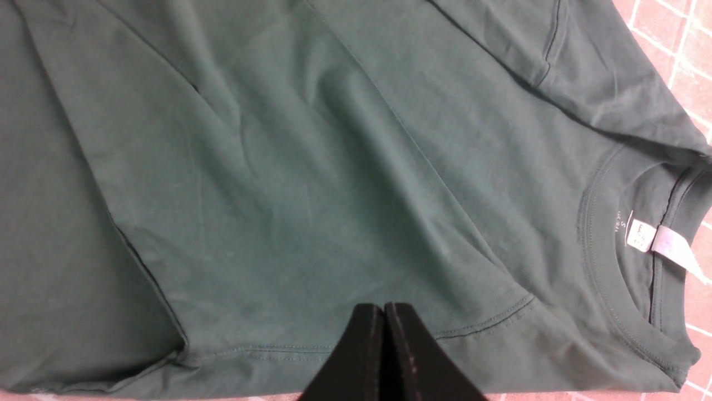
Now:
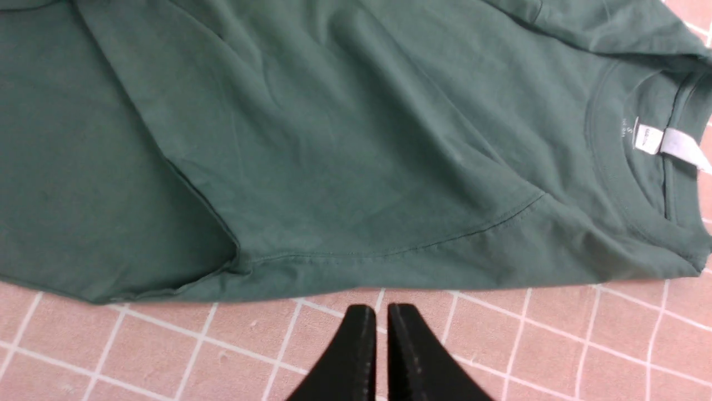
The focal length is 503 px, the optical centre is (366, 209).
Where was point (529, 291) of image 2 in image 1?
[504, 395]
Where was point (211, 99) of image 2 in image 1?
[176, 158]
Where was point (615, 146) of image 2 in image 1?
[607, 242]
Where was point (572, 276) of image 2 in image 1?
[551, 384]
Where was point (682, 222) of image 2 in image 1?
[665, 328]
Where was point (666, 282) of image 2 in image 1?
[644, 394]
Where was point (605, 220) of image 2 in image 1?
[589, 322]
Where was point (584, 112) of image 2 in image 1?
[579, 203]
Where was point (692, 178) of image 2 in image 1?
[680, 280]
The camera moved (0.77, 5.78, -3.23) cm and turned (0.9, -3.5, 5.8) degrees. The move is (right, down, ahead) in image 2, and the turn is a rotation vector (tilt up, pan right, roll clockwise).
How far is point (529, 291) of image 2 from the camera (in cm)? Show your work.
Same point in image 1: (504, 395)
Lens distortion: small
Corrected for the turn = (504, 395) rotated by (-0.9, 3.5, -5.8) degrees = (558, 391)
Shift in y = 391 - 291 = 100 px
Pixels from centre = 391 - 209 = 182 px
Depth = (focal length × move down - pixels from centre × move ahead) / shift = (503 × 5.78 - 182 × (-3.23)) / 100 = (2907.34 - (-587.86)) / 100 = 3495.2 / 100 = 35.0 cm
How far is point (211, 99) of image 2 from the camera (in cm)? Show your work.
Same point in image 1: (176, 158)
Lens distortion: small
Corrected for the turn = (176, 158) rotated by (-0.9, 3.5, -5.8) degrees = (207, 184)
Shift in y = 184 - 99 = 85 px
Pixels from centre = 184 - 209 = -25 px
Depth = (focal length × move down - pixels from centre × move ahead) / shift = (503 × 5.78 - (-25) × (-3.23)) / 85 = (2907.34 - 80.75) / 85 = 2826.59 / 85 = 33.3 cm
